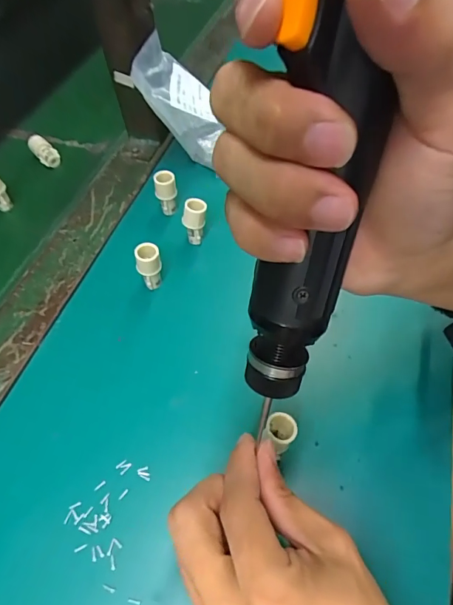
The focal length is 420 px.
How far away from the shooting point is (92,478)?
0.275m

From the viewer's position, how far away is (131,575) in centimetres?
24.5

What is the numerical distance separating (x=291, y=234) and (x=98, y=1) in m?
0.345

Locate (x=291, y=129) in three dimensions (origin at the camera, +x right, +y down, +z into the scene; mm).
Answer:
(18, -48, 117)

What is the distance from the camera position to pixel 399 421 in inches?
11.79

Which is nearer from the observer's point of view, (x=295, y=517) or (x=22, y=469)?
(x=295, y=517)

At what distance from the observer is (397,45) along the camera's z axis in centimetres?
10.0

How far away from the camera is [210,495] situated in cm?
19.2

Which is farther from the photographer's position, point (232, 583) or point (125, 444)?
point (125, 444)

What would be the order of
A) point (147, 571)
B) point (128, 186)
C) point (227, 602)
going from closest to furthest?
1. point (227, 602)
2. point (147, 571)
3. point (128, 186)

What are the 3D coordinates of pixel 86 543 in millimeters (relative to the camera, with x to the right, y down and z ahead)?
(-84, 145, 255)

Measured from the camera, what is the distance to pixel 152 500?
26.7 centimetres

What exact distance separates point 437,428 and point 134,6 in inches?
16.31

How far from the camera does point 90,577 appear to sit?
0.805ft

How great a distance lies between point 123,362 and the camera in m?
0.325

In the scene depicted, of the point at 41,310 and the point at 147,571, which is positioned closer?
the point at 147,571

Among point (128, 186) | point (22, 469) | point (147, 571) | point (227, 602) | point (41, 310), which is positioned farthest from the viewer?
point (128, 186)

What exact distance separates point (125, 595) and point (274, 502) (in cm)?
11.8

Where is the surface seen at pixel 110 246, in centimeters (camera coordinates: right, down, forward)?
(-10.7, -5.1, 38.8)

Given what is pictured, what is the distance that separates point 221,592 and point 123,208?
337 mm

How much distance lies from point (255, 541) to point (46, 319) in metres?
0.249

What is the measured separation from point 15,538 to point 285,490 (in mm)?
175

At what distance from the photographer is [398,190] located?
0.449ft
